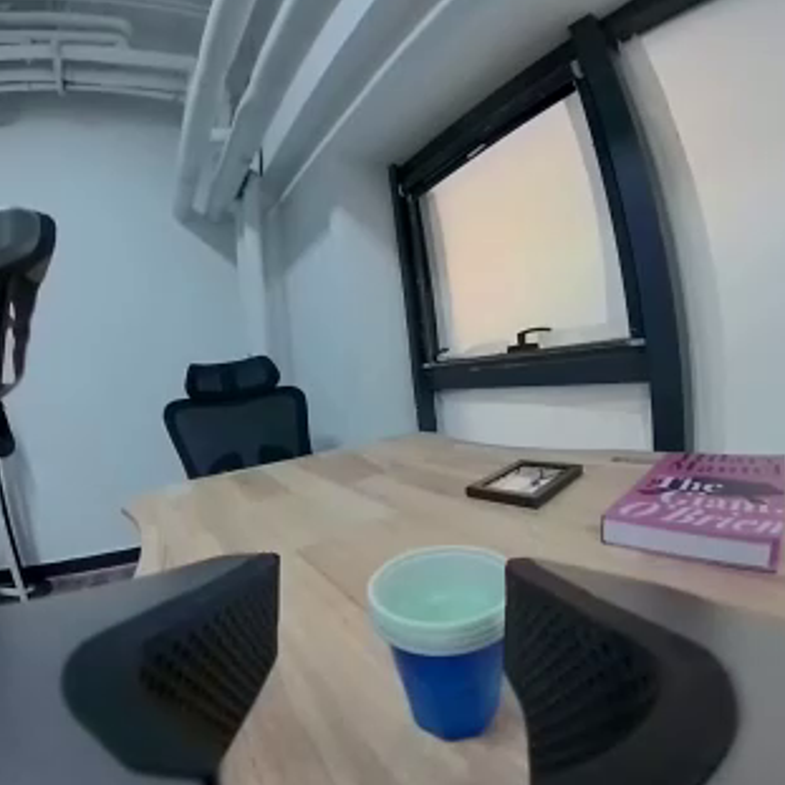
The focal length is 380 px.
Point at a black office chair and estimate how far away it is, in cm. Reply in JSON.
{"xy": [241, 417], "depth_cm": 132.6}
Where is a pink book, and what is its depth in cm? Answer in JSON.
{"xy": [697, 498], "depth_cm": 30.4}
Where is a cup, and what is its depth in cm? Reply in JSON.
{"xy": [445, 644], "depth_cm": 13.6}
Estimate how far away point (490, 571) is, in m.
0.179
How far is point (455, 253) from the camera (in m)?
1.373
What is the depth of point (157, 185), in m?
1.979
